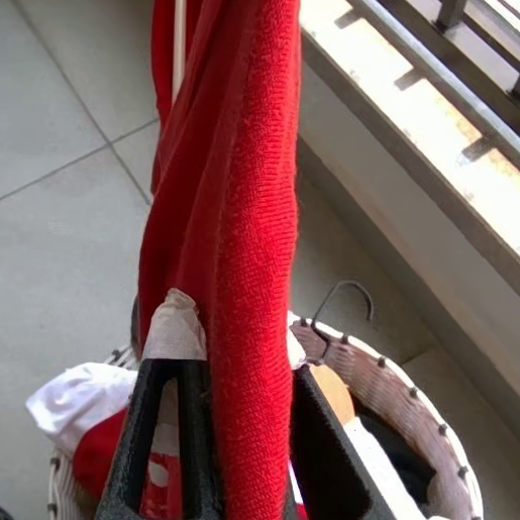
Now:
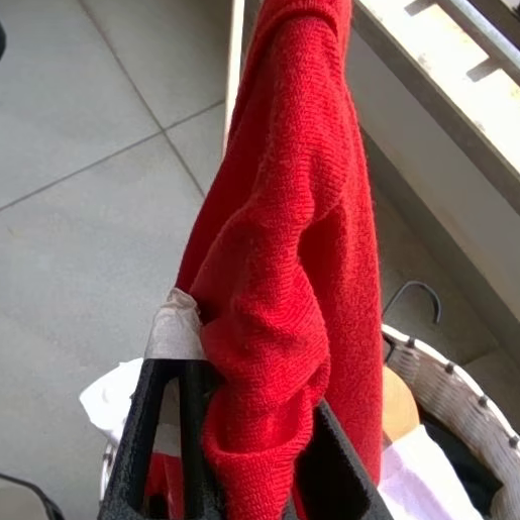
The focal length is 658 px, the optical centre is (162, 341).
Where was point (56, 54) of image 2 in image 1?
[2, 70]
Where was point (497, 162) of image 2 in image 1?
[424, 166]
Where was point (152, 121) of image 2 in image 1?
[99, 135]
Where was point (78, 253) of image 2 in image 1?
[28, 266]
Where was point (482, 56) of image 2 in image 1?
[406, 66]
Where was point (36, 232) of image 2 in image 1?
out of view
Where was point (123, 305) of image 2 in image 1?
[74, 315]
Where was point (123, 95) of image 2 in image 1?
[70, 109]
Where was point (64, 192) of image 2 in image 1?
[13, 206]
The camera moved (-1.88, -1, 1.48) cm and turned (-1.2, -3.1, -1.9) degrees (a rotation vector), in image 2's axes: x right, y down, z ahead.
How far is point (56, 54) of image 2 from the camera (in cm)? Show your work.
Same point in image 1: (2, 70)
Lens distortion: small
Corrected for the turn = (2, 70) rotated by (1.2, 3.1, 1.9) degrees = (47, 52)
Disparity in x = 47 - 56 = -9 px, too small to triangulate
Depth: about 127.7 cm
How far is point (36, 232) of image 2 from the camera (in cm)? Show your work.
Same point in image 1: out of view, so can't triangulate
Depth: about 111.3 cm
